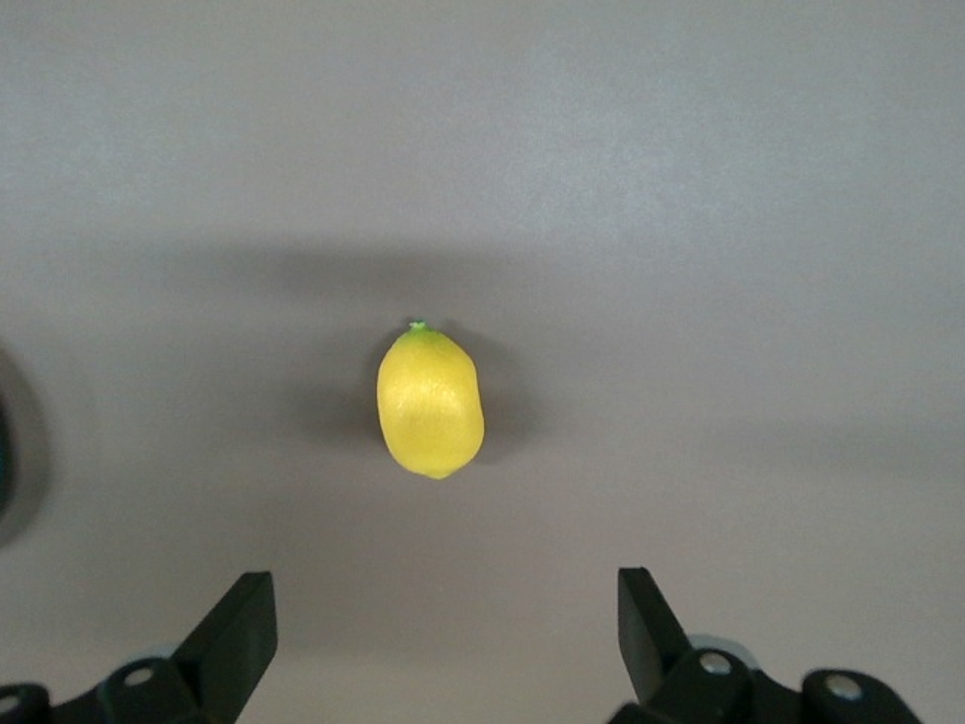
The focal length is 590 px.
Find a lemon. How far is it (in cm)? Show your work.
Location: (427, 391)
Edges: (415, 322), (441, 478)
Apparent size = sqrt((441 - 415)**2 + (478 - 322)**2) = 158 px
Actual size ~ 9.4 cm
Distance = focal length * actual size / apparent size = 590 * 9.4 / 158 = 35.1 cm
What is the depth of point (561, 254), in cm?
35.2
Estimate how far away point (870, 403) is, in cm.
36.9
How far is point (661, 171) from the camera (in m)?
0.338
